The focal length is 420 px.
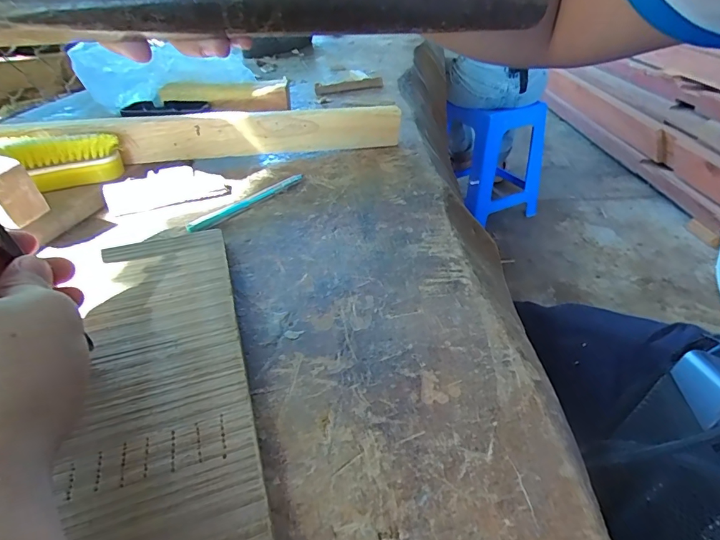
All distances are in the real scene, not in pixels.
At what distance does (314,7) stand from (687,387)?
1.055ft

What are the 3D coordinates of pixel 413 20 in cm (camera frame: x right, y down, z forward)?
(2.9, -13.4, 22.7)

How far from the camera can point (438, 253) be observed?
12.61 inches

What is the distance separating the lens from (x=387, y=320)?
26.2 cm

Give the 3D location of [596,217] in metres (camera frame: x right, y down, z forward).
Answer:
(0.929, -0.204, 1.654)

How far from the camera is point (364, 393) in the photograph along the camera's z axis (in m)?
0.218

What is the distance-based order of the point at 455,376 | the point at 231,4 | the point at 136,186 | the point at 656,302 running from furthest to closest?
the point at 656,302 → the point at 136,186 → the point at 455,376 → the point at 231,4

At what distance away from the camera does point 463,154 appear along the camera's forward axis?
5.546ft

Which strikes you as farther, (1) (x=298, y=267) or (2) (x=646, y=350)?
(2) (x=646, y=350)

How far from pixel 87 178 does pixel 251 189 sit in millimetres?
144

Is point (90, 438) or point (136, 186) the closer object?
point (90, 438)

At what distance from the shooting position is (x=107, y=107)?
585 millimetres

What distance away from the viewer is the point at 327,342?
0.247m

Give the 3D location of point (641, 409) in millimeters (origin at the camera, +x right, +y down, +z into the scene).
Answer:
(202, 101, 303)

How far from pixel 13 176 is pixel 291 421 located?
262 mm

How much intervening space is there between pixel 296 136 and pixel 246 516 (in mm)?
384

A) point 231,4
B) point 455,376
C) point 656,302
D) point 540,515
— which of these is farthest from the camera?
point 656,302

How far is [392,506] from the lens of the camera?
6.79 inches

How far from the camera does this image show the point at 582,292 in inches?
52.37

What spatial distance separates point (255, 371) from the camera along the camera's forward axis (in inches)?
9.01

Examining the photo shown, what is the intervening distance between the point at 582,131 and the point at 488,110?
113.1 cm

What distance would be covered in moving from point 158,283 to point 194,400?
0.337ft

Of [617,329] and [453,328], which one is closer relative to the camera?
[453,328]
